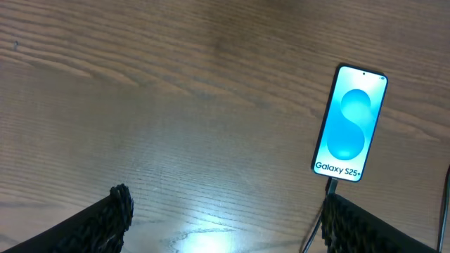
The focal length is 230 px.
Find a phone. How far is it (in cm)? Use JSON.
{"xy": [360, 83], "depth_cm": 31.6}
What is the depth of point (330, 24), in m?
0.315
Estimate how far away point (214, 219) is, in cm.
32.9
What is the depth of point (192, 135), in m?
0.315
